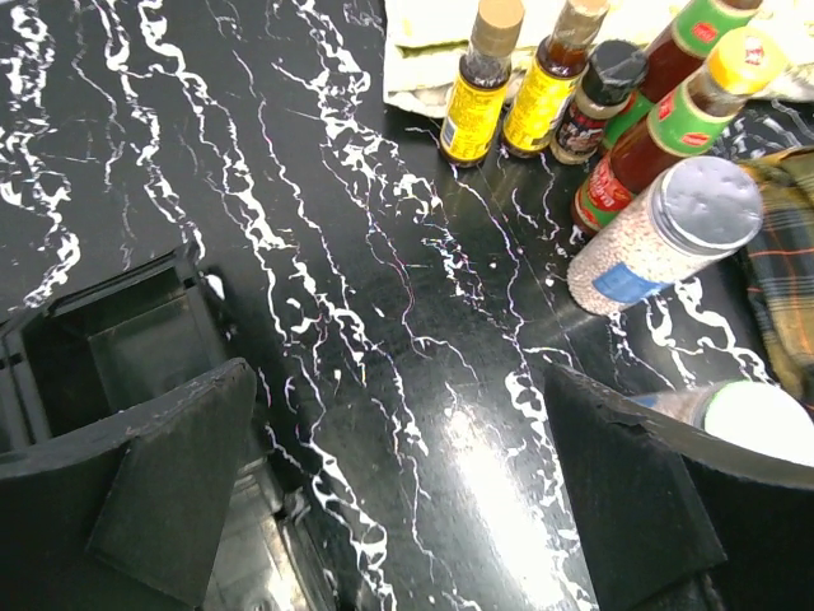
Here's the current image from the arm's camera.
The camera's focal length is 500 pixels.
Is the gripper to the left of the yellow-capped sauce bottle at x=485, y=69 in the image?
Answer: Yes
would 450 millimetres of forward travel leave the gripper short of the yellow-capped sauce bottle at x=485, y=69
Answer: No
